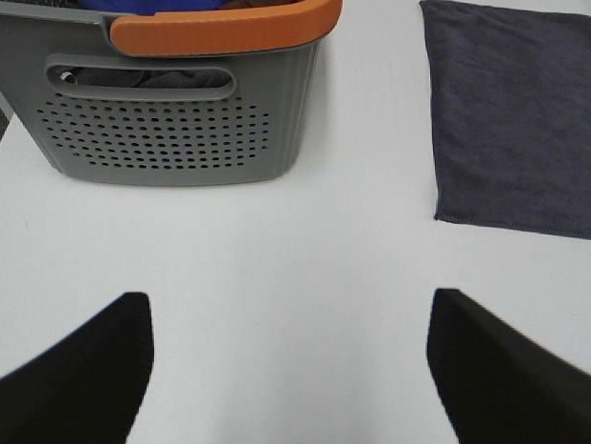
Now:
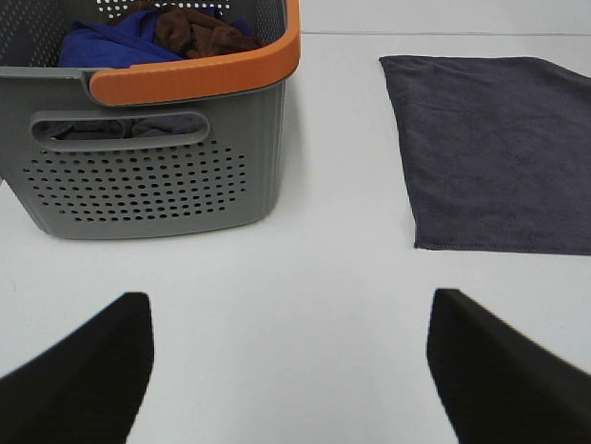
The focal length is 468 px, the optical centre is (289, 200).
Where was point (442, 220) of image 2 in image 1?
[466, 192]
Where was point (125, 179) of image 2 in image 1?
[142, 129]
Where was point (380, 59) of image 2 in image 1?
[420, 2]
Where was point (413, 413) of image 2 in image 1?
[415, 386]
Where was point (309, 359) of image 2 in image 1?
[317, 325]
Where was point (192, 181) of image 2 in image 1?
[212, 136]
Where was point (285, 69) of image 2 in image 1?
[322, 27]
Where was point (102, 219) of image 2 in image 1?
[117, 165]
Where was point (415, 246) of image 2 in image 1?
[435, 217]
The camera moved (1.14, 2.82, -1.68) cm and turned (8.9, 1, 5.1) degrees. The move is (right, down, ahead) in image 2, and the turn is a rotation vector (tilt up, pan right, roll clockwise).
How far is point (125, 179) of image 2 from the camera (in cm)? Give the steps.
In image 1: (142, 129)
Lens distortion: small
Corrected for the turn = (142, 129) rotated by (-8.9, -1, -5.1) degrees = (132, 216)
Parallax in y = 216 − 179 = 37 px
Pixels from centre = 216 − 200 = 16 px
Depth = (focal length × move down − pixels from centre × move ahead) / parallax = (468 × 2.82 − 16 × (-1.68)) / 37 = (1319.76 − (-26.88)) / 37 = 1346.64 / 37 = 36.4 cm
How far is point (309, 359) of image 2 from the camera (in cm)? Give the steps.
In image 1: (317, 325)
Lens distortion: small
Corrected for the turn = (317, 325) rotated by (-8.9, -1, -5.1) degrees = (325, 404)
Parallax in y = 404 − 359 = 45 px
Pixels from centre = 404 − 200 = 204 px
Depth = (focal length × move down − pixels from centre × move ahead) / parallax = (468 × 2.82 − 204 × (-1.68)) / 45 = (1319.76 − (-342.72)) / 45 = 1662.48 / 45 = 36.9 cm
